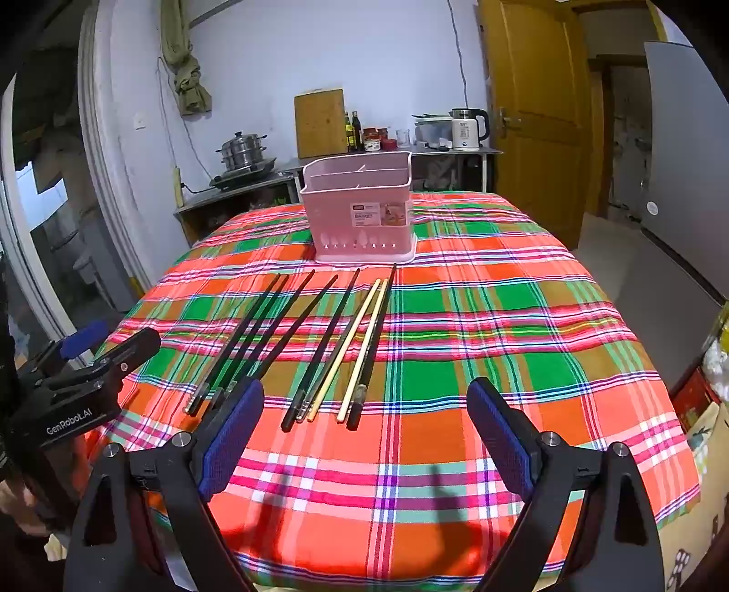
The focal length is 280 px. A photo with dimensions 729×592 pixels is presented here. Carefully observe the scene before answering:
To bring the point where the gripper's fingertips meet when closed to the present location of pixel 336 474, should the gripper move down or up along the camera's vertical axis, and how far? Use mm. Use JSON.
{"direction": "down", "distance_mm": 79}

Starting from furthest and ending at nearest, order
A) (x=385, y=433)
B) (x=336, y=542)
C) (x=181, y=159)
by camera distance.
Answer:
(x=181, y=159) → (x=385, y=433) → (x=336, y=542)

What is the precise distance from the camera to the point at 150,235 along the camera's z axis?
1125 millimetres

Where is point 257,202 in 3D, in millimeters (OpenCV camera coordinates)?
(-585, -575, 1416)

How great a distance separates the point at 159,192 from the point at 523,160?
209.3 cm

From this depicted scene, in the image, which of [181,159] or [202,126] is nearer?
[181,159]

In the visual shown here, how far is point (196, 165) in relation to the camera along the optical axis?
56.40 inches

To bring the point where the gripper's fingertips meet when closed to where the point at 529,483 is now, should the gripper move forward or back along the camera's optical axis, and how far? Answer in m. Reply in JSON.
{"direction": "back", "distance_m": 0.074}

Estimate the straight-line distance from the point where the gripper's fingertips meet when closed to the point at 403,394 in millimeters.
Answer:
96

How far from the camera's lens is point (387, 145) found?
1491 mm

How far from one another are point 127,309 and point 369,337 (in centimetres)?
224.8

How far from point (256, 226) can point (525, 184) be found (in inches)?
63.07

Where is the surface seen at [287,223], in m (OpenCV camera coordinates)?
(-0.154, -0.169, 0.548)

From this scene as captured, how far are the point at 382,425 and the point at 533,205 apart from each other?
185.4 centimetres

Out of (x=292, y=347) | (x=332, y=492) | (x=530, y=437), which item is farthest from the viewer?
(x=292, y=347)

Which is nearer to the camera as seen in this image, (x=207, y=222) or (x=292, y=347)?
(x=292, y=347)

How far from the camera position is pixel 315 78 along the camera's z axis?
1318mm

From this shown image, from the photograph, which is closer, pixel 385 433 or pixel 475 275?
pixel 385 433

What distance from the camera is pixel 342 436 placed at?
0.19m

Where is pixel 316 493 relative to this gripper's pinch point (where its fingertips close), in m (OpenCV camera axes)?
(-0.031, 0.089, 0.025)

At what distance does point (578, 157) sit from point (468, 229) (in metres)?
1.78

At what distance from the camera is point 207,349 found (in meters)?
0.28

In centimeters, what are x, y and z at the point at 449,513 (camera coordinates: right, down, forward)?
(5.4, 12.8, 13.1)

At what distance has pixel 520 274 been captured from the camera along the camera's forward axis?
313 millimetres

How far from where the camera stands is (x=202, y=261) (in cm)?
48.6

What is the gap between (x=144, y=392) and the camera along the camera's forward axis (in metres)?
0.23

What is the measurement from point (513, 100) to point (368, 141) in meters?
0.94
